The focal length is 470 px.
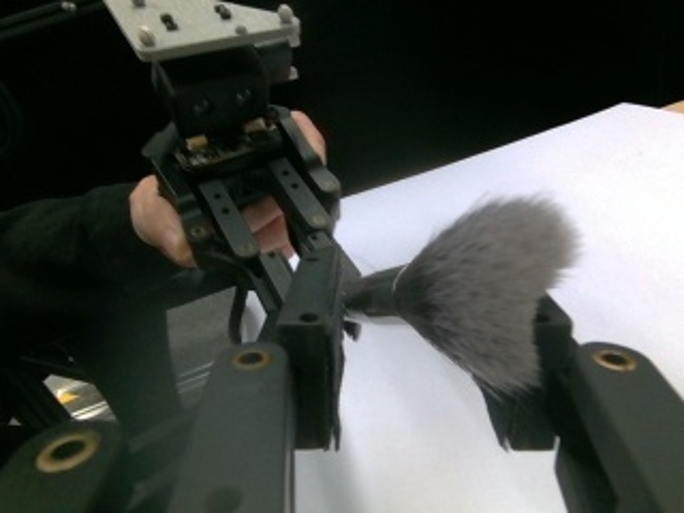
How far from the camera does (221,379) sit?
0.237ft

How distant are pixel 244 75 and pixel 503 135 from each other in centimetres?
98.4

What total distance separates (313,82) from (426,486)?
0.865 meters

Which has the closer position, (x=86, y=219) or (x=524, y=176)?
(x=86, y=219)

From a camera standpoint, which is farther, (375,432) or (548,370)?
(375,432)

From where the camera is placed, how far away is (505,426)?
8.4 cm

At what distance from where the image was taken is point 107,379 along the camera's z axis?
45.3 cm

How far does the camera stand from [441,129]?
3.398ft

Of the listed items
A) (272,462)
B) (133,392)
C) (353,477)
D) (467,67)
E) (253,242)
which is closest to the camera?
(272,462)

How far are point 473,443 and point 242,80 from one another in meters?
0.207

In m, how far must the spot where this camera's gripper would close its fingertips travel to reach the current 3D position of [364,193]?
0.453

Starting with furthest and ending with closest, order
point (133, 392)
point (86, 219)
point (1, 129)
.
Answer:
point (1, 129), point (133, 392), point (86, 219)

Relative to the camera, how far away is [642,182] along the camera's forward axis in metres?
0.395

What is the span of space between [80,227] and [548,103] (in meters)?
1.043

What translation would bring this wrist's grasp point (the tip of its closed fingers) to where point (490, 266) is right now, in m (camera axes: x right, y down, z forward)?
(0.012, -0.004, -0.032)

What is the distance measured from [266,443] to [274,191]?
172 millimetres

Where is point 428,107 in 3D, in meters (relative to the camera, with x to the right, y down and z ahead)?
(0.192, -0.327, 1.012)

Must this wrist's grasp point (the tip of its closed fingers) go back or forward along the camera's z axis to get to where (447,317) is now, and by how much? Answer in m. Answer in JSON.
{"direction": "back", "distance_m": 0.026}

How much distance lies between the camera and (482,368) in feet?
0.268

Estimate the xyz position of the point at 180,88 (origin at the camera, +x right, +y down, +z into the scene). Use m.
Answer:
(-0.066, -0.069, 0.192)

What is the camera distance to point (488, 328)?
0.260ft

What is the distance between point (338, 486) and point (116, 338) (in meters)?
0.287

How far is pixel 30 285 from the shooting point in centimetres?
32.9

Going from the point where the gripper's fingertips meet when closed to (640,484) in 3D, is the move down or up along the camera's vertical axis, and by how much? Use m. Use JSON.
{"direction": "down", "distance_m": 0.019}

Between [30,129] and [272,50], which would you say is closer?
[272,50]

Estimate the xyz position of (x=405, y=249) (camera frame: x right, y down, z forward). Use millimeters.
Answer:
(58, -7, 418)

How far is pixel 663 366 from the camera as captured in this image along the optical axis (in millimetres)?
238
